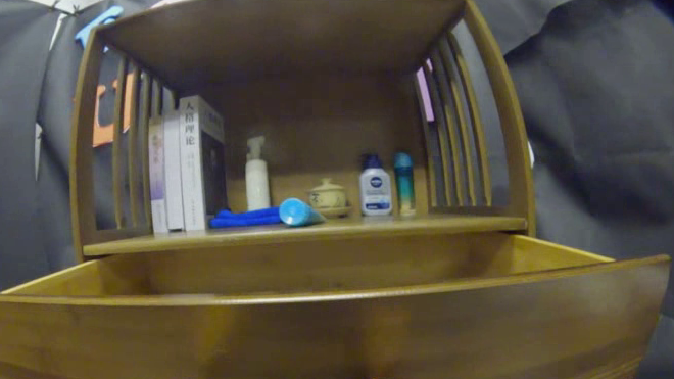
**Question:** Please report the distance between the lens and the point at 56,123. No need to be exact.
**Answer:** 0.83 m

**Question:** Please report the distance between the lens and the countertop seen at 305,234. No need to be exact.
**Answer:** 0.32 m

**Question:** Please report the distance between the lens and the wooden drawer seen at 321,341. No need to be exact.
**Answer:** 0.13 m

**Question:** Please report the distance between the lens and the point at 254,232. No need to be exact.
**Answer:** 0.32 m

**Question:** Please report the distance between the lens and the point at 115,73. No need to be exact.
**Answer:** 0.93 m

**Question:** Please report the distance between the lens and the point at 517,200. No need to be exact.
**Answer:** 0.36 m

